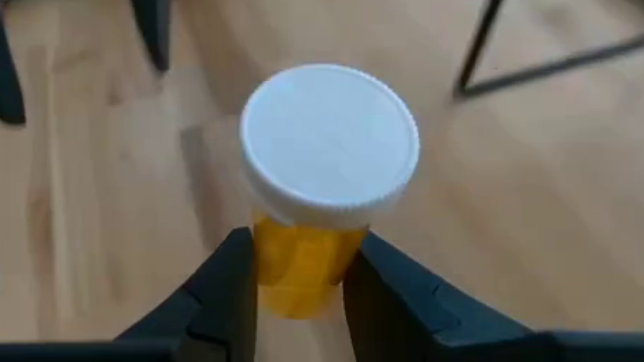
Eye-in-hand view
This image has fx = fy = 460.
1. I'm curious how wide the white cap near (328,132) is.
I'd put it at 0.026 metres.
